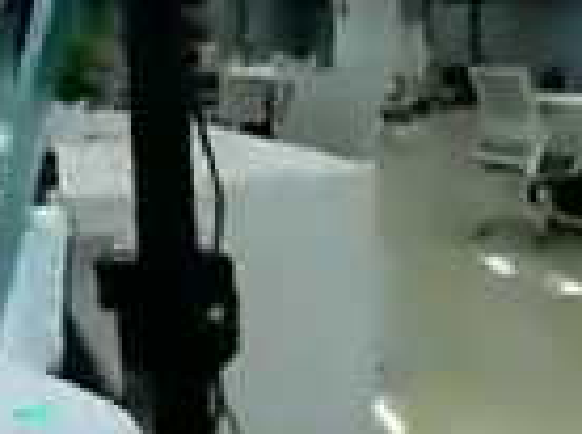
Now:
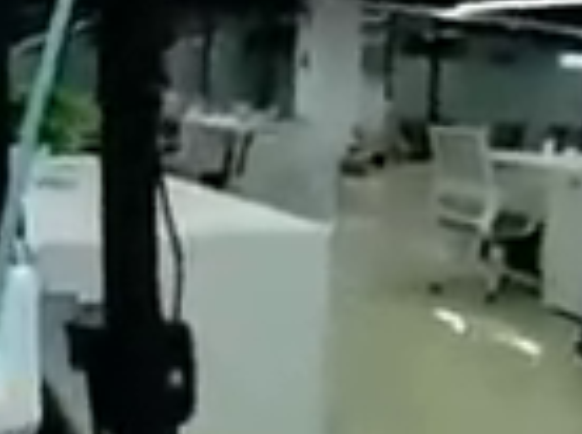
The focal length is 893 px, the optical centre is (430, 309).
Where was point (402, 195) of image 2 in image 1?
[446, 140]
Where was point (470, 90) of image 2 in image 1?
[510, 34]
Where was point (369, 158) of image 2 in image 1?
[410, 104]
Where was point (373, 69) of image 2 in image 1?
[412, 16]
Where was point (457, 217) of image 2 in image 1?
[502, 159]
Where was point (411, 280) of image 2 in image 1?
[457, 224]
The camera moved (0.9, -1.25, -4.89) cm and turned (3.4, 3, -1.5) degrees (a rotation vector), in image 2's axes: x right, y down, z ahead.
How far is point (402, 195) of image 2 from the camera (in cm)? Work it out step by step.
Match in image 1: (446, 140)
Lens distortion: small
Corrected for the turn = (446, 140) rotated by (-3.4, -3, 1.5) degrees = (403, 194)
Parallax in x = 403 - 402 = 1 px, too small to triangulate
Depth: about 509.9 cm
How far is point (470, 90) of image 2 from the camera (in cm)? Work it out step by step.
Match in image 1: (510, 34)
Lens distortion: too large to triangulate
Depth: about 540.9 cm
